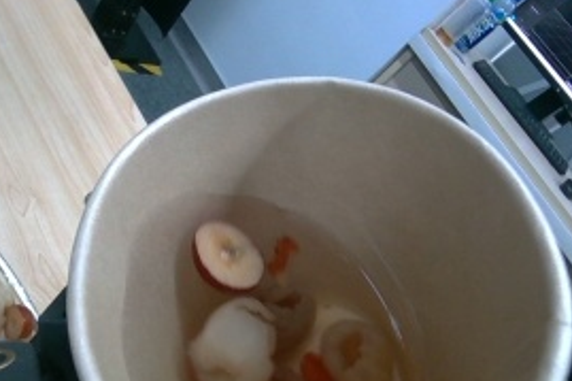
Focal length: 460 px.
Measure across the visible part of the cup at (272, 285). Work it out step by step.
Physical size ~ 7.6 cm
Opposite edges: (69, 285), (566, 285)
Size in the image = 566 - 69 = 497 px
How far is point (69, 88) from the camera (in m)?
0.500
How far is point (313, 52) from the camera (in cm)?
151.8
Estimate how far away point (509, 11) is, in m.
1.327
